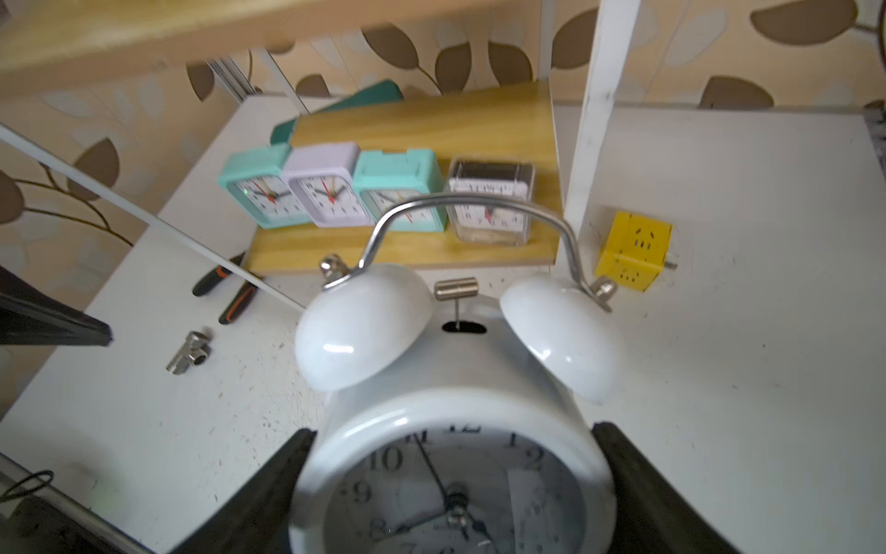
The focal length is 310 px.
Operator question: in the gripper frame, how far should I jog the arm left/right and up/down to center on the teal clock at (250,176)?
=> You'd move 16.5 centimeters to the left and 4.0 centimeters up.
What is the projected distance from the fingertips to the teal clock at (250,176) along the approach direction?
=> Around 19.3 centimeters to go.
